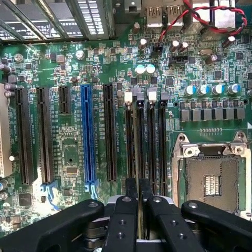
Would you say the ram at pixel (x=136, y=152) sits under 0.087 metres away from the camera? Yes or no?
No
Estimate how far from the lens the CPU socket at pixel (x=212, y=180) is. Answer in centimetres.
Approx. 20.0 centimetres
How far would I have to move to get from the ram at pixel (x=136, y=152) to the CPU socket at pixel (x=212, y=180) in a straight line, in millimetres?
Approx. 79 millimetres
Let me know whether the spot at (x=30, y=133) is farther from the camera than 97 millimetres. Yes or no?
Yes
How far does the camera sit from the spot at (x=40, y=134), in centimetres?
Approx. 19.2 centimetres
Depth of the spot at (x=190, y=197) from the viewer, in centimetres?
Approx. 20.0 centimetres
